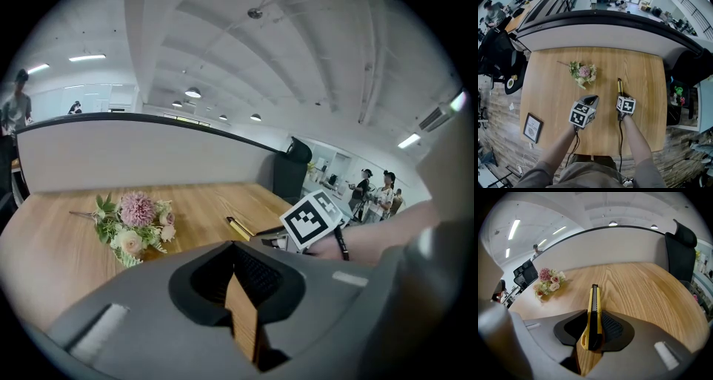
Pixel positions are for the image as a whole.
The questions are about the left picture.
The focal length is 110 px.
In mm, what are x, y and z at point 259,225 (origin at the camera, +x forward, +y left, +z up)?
(370, -86, -129)

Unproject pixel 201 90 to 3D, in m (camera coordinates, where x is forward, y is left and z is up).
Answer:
(4.564, 1.703, 5.060)

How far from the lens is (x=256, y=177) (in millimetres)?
810

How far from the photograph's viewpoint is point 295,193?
94.8cm

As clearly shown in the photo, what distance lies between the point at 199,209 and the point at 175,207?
0.079 metres

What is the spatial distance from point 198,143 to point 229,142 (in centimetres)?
16.4

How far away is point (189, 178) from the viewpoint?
0.497m

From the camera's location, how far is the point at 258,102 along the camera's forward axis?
5084 millimetres

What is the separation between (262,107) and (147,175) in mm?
6812

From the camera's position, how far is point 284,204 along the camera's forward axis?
574 millimetres

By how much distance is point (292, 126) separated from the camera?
15.071 feet

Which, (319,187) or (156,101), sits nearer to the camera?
(319,187)

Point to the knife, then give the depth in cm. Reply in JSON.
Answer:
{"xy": [239, 228], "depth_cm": 30.9}

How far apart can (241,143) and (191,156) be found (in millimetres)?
287

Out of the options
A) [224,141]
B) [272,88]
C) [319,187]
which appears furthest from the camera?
[272,88]

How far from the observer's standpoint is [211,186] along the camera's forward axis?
547 millimetres

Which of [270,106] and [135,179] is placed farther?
[270,106]

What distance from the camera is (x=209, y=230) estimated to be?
0.978ft
